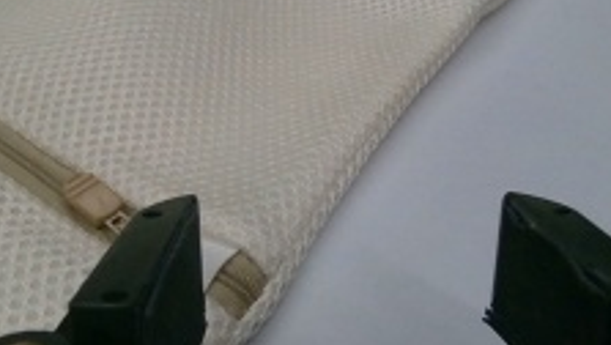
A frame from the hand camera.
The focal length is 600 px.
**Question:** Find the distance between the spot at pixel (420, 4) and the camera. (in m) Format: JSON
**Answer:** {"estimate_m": 0.263}

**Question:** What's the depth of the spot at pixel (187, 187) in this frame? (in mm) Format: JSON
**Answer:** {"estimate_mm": 183}

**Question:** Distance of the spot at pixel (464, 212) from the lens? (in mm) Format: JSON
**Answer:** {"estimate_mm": 198}

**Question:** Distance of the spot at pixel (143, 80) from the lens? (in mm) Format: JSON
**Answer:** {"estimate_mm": 208}

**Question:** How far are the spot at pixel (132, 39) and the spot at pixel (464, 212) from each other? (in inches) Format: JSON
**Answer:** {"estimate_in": 5.3}

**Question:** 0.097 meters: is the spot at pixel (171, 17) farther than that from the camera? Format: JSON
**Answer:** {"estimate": true}

